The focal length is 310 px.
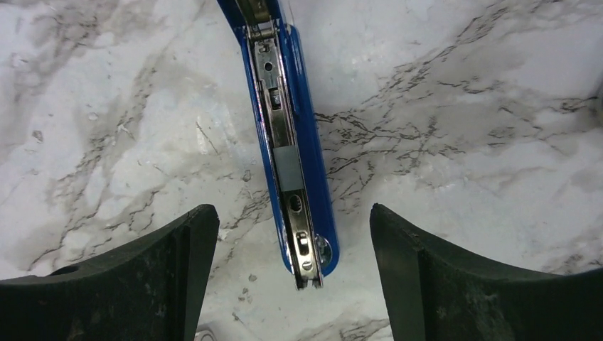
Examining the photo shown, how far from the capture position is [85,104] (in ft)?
0.618

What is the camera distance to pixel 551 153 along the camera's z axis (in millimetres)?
176

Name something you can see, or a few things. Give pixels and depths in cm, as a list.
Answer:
- blue stapler (288,142): 15.5 cm

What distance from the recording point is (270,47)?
14.8cm

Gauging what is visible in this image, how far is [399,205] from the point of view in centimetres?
19.1

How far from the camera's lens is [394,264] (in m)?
0.109

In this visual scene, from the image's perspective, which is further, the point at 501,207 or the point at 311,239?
the point at 501,207

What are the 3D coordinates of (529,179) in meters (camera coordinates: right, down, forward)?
(0.134, 0.004, 0.181)

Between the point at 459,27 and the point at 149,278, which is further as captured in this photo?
the point at 459,27

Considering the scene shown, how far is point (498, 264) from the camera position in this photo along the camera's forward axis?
0.076 meters

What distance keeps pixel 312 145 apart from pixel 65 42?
15.8 centimetres

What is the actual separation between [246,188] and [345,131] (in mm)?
71

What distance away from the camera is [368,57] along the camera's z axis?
17.0 centimetres

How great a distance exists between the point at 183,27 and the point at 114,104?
64 millimetres

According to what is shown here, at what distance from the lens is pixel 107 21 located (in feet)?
0.575

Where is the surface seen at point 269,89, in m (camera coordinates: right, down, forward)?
(-0.017, -0.041, 0.151)

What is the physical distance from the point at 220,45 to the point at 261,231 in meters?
0.116

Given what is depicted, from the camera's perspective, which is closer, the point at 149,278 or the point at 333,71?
the point at 149,278
